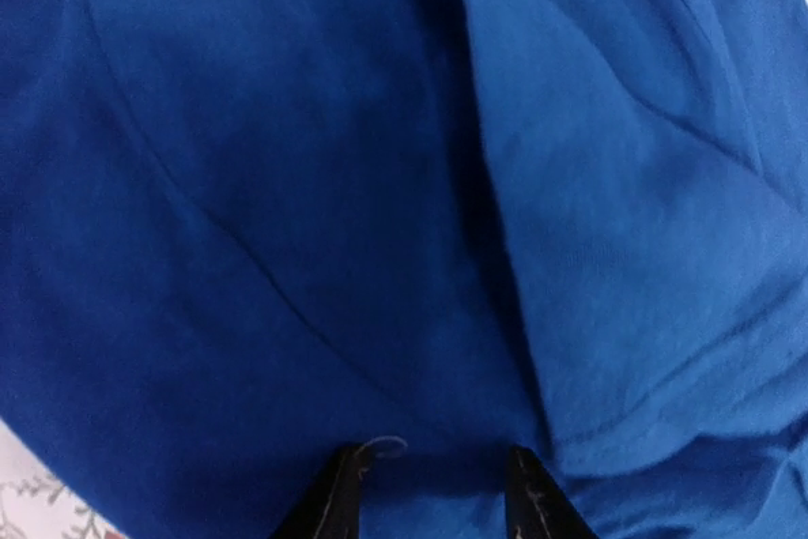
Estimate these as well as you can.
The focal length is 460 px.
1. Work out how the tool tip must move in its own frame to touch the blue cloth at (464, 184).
0.3in right, then 2.2in up, then 1.2in forward
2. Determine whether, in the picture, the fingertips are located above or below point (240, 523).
above
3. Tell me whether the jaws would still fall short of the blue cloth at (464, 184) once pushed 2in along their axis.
no
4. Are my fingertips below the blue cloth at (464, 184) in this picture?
yes
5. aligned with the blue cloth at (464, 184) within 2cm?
no
